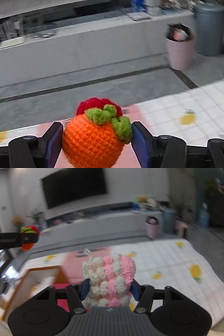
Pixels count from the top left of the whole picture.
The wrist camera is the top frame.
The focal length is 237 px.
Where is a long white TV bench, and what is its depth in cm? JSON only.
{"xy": [36, 57], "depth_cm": 166.9}
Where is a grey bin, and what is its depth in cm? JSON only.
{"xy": [209, 28], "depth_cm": 161.2}
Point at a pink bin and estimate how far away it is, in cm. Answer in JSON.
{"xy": [180, 50], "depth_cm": 147.7}
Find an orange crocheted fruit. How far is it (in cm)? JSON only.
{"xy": [94, 145], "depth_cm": 12.0}
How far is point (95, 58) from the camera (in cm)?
176.1
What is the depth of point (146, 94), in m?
1.387
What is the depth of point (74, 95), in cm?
149.2
